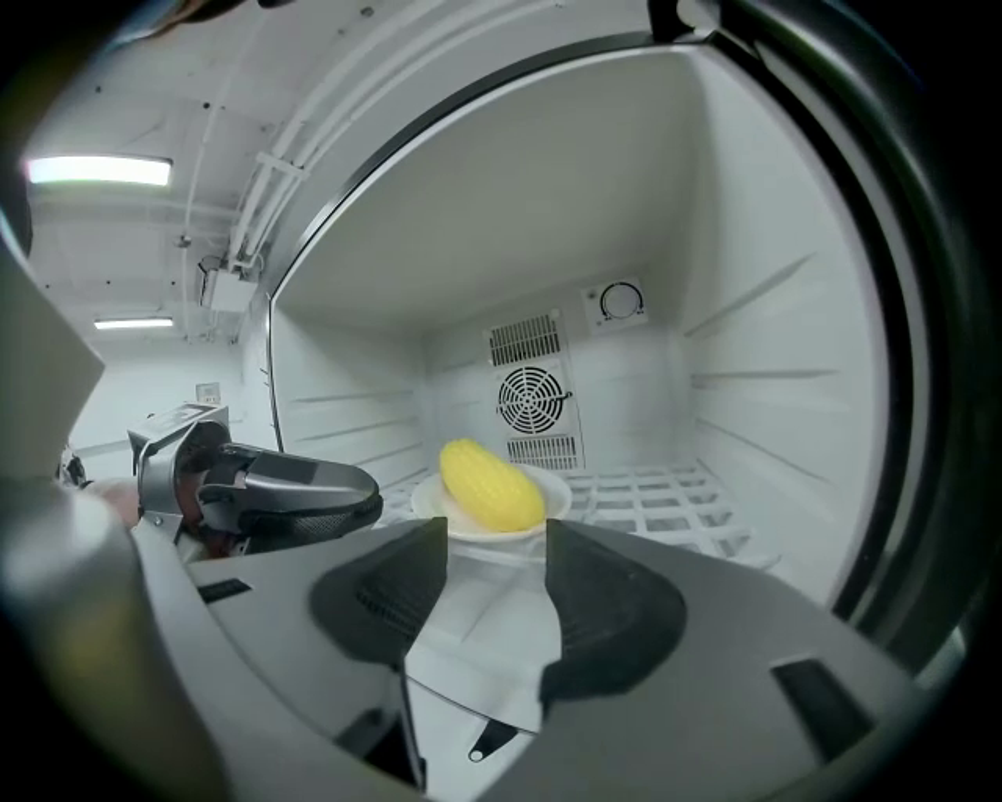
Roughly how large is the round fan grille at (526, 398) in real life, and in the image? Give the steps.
Real size ≈ 8.0 cm
Edge pixels: (501, 386), (559, 414)
Size in pixels = sqrt((559 - 501)^2 + (414 - 386)^2) = 64 px
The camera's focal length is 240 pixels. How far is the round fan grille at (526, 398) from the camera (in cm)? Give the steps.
Distance = focal length * real size / size in pixels = 240 * 8.0 / 64 = 30.0 cm
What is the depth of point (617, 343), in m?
0.237
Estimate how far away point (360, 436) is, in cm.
26.4
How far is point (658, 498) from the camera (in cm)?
15.5
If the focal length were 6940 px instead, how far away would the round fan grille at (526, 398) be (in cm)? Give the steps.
Distance = focal length * real size / size in pixels = 6940 * 8.0 / 64 = 867.5 cm
